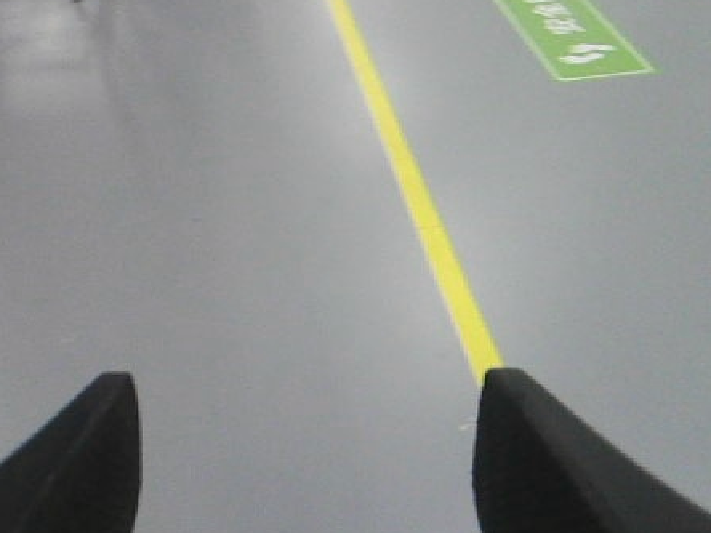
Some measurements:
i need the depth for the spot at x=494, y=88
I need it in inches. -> 82.7in.
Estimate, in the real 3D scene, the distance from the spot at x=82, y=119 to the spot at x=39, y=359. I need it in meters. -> 0.824m.
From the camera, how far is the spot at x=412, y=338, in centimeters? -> 143.3cm.
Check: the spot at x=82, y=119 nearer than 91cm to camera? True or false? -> False.
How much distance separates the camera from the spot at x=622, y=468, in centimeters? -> 9.2cm.
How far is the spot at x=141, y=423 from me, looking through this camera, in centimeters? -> 128.4cm.
